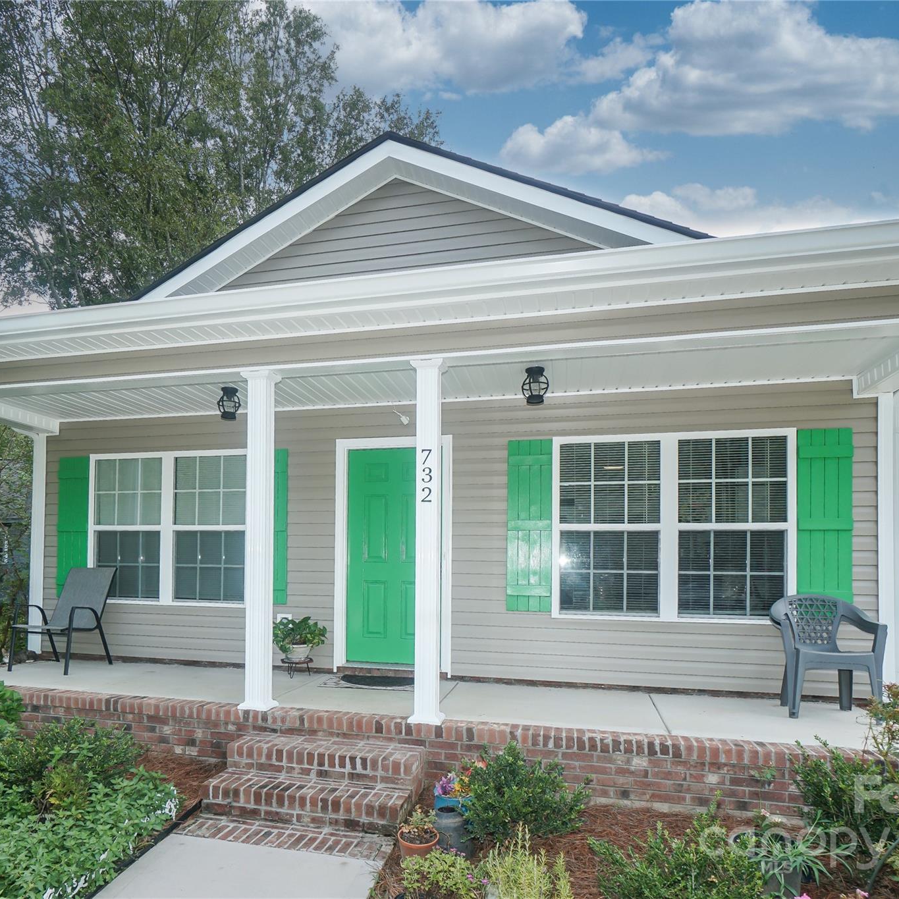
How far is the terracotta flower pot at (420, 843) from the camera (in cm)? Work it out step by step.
Edges: (396, 840), (438, 840)
Physical size: about 17.9 cm
Size in the image = 438 - 396 = 42 px
Focal length: about 700 px
Distance = focal length * physical size / size in the image = 700 * 17.9 / 42 = 298.3 cm
